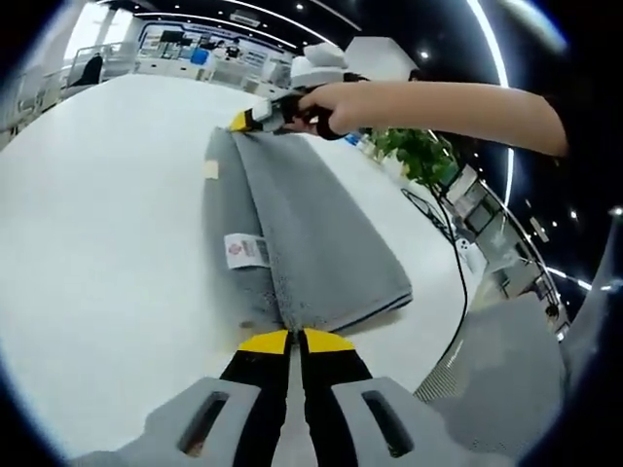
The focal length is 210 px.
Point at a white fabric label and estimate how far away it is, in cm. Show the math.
Pixel: (245, 250)
Edges: (226, 251), (267, 250)
Span in the image = sqrt((267 - 226)**2 + (251 - 250)**2) = 41 px
Physical span ~ 3.1 cm
Depth = focal length * physical span / span in the image = 210 * 3.1 / 41 = 15.9 cm
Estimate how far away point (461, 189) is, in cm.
466.0
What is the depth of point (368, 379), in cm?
5.8
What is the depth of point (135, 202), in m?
0.127
